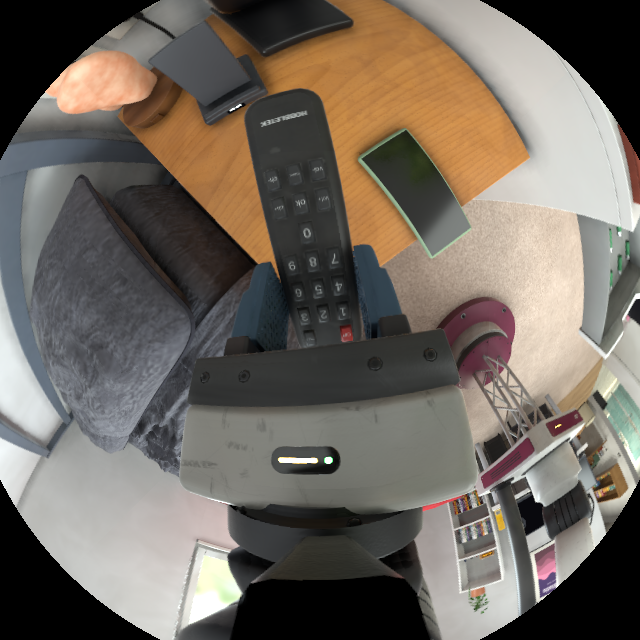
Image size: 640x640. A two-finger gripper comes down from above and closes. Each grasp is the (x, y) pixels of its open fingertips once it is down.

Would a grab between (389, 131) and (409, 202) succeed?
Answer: No

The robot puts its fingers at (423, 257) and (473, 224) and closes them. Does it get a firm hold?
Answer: No

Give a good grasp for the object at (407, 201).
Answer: [[388, 214], [446, 173]]

